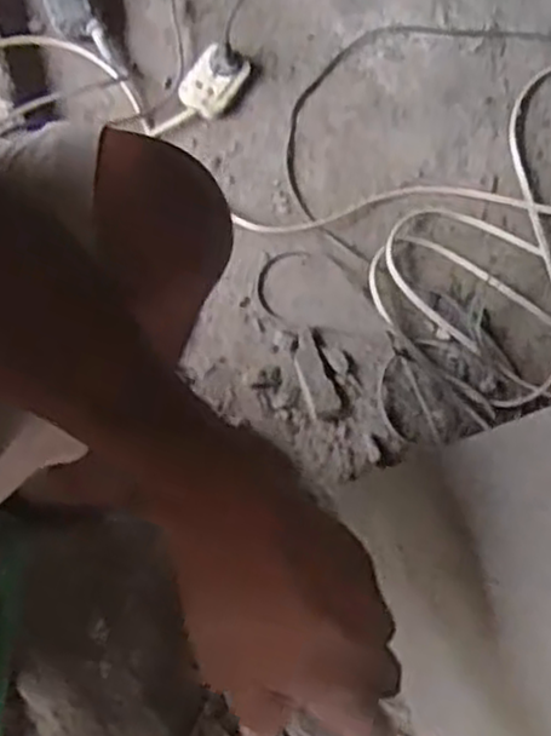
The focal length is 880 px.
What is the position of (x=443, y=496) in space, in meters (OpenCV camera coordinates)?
(0.089, 0.068, 0.480)

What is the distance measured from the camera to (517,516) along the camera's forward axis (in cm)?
37.9

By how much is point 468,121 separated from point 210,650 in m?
0.788

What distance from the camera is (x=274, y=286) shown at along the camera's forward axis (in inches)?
37.89

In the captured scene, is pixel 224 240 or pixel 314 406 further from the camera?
pixel 314 406

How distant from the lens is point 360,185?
38.73 inches

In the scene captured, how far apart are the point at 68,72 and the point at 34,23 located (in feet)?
0.238

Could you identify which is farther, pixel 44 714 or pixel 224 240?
pixel 44 714

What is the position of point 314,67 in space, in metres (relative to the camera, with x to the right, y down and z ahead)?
(0.046, -0.355, 1.020)

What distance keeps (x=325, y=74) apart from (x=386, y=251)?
0.755 feet

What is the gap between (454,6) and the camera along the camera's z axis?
1020mm

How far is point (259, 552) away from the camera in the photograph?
1.232ft

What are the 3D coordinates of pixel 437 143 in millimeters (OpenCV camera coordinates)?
(185, -256, 996)

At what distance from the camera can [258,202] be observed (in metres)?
0.976

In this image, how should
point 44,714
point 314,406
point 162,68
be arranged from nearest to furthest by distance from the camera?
point 44,714 < point 314,406 < point 162,68

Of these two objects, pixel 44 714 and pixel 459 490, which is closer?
pixel 459 490

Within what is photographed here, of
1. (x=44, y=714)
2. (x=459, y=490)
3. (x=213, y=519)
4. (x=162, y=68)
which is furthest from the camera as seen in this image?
(x=162, y=68)

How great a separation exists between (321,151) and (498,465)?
2.224ft

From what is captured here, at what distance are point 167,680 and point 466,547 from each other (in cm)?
45.7

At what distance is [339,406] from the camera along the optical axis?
94.0cm

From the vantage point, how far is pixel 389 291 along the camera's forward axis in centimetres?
95.9

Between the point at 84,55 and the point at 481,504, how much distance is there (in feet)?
2.528

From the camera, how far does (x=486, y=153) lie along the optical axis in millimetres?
1019
